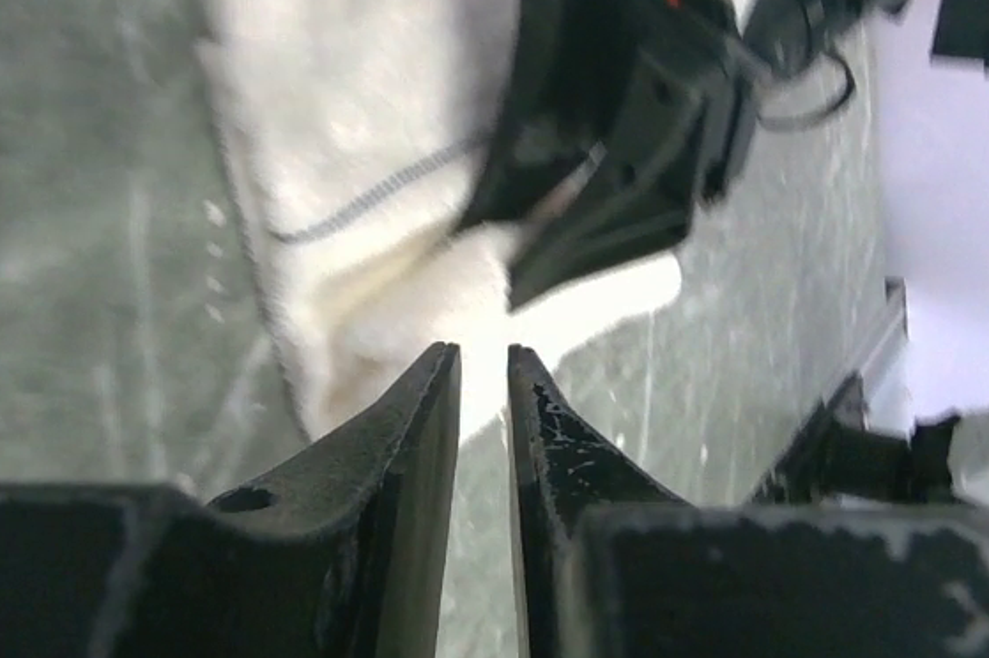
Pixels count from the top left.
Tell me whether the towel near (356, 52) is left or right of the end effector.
Left.
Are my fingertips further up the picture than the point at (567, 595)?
Yes.
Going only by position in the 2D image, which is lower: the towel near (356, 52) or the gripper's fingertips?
The gripper's fingertips.
